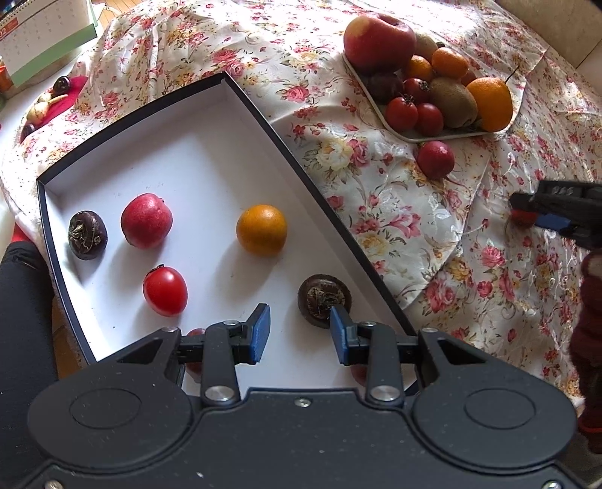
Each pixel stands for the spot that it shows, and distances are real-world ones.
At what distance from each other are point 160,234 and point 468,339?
0.895 ft

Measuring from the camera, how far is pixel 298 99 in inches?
9.45

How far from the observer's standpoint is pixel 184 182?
0.743 feet

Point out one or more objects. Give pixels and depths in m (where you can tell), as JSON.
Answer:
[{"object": "red tomato", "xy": [164, 290], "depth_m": 0.178}, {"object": "red round fruit", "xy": [146, 220], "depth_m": 0.182}, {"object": "calendar", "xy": [41, 41]}, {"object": "white box", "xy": [195, 150], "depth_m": 0.235}]

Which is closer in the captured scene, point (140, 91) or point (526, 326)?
point (526, 326)

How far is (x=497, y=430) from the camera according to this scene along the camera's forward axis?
0.040 m

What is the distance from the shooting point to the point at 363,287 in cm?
21.6

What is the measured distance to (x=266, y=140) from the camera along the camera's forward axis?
227mm

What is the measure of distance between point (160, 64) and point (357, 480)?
42.2 centimetres

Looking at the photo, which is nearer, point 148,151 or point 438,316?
point 438,316

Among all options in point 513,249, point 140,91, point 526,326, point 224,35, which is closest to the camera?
point 526,326

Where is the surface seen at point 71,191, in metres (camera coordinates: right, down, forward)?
(-0.229, -0.053, 0.202)

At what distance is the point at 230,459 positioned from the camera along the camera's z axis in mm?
40

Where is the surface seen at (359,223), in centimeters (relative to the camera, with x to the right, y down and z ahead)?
(4.4, -1.7, 22.1)

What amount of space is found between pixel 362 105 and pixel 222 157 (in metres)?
0.144

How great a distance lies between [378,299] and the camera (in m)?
0.208

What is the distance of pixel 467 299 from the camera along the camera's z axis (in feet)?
0.686

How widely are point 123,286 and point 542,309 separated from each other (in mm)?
412
